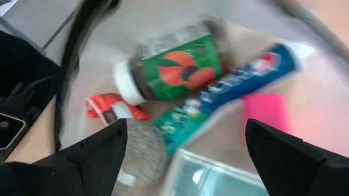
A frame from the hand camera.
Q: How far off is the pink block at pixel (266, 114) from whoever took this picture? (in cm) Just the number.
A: 16.7
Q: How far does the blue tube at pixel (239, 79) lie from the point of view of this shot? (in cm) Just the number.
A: 17.4
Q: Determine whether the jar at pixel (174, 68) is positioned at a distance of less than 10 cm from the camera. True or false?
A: false
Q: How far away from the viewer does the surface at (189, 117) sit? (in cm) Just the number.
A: 18.3
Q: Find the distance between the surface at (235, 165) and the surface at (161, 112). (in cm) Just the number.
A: 9.9
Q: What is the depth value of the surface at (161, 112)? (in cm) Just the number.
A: 21.4
